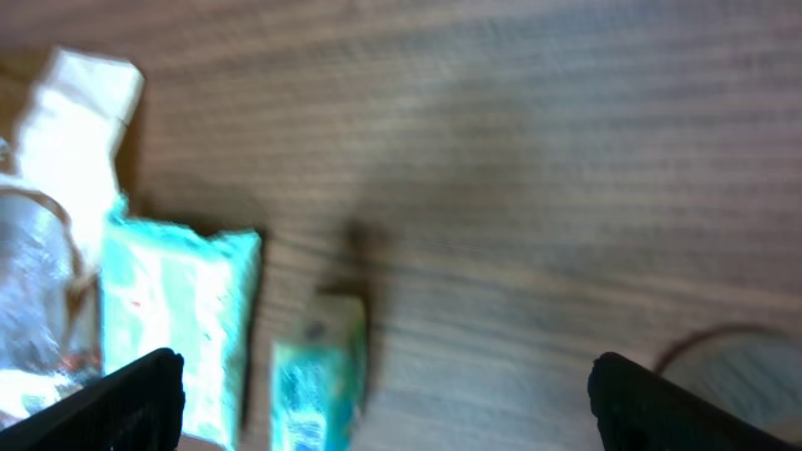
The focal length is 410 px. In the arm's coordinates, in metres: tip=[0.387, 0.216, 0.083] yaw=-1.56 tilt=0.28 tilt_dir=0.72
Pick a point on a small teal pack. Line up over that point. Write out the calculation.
Small teal pack: at (318, 375)
Spot straight below the gripper: (435, 260)
Gap right in the picture ≈ -0.036 m
Gap up in the picture ≈ -0.031 m
Picture right, in the arm's axes = (cos(yaw), sin(yaw)) = (cos(-1.56), sin(-1.56)) = (0.011, -1.000)
Picture up, in the arm's axes = (-sin(yaw), cos(yaw)) = (1.000, 0.011)
Move = gap right × picture right + gap up × picture up = -0.036 × (0.011, -1.000) + (-0.031) × (1.000, 0.011) = (-0.031, 0.036) m
New position = tip + move = (0.387, 0.216) + (-0.031, 0.036) = (0.356, 0.252) m
Length of the move = √((-0.031)² + 0.036²) = 0.048 m
Lined up already (within 0.02 m)? 0.048 ≥ 0.02, so no
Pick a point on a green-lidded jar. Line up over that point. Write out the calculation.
Green-lidded jar: at (739, 363)
Spot straight below the gripper: (435, 260)
Gap right in the picture ≈ 0.109 m
Gap up in the picture ≈ -0.022 m
Picture right, in the arm's axes = (cos(yaw), sin(yaw)) = (cos(-1.56), sin(-1.56)) = (0.011, -1.000)
Picture up, in the arm's axes = (-sin(yaw), cos(yaw)) = (1.000, 0.011)
Move = gap right × picture right + gap up × picture up = 0.109 × (0.011, -1.000) + (-0.022) × (1.000, 0.011) = (-0.021, -0.109) m
New position = tip + move = (0.387, 0.216) + (-0.021, -0.109) = (0.366, 0.107) m
Length of the move = √((-0.021)² + (-0.109)²) = 0.111 m
Lined up already (within 0.02 m)? 0.111 ≥ 0.02, so no
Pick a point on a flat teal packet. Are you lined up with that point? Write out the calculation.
Flat teal packet: at (169, 312)
Spot straight below the gripper: (435, 260)
Gap right in the picture ≈ -0.120 m
Gap up in the picture ≈ -0.027 m
Picture right, in the arm's axes = (cos(yaw), sin(yaw)) = (cos(-1.56), sin(-1.56)) = (0.011, -1.000)
Picture up, in the arm's axes = (-sin(yaw), cos(yaw)) = (1.000, 0.011)
Move = gap right × picture right + gap up × picture up = -0.120 × (0.011, -1.000) + (-0.027) × (1.000, 0.011) = (-0.028, 0.120) m
New position = tip + move = (0.387, 0.216) + (-0.028, 0.120) = (0.359, 0.336) m
Length of the move = √((-0.028)² + 0.120²) = 0.123 m
Lined up (within 0.02 m)? 0.123 ≥ 0.02, so no
